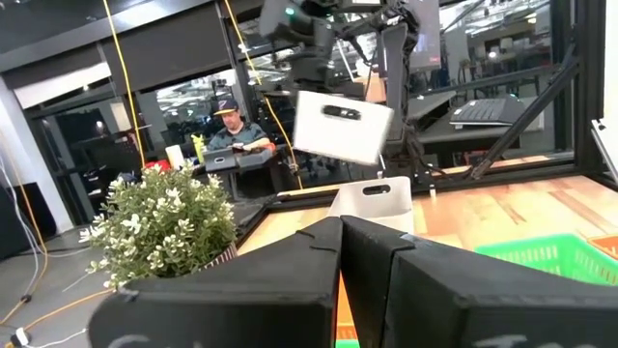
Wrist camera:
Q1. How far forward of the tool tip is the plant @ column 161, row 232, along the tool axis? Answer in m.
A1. 0.201 meters

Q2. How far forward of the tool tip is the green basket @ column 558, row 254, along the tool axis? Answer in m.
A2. 0.229 meters

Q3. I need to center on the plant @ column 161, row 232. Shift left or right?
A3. left

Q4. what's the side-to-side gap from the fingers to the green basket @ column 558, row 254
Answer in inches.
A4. 11.5 inches to the right

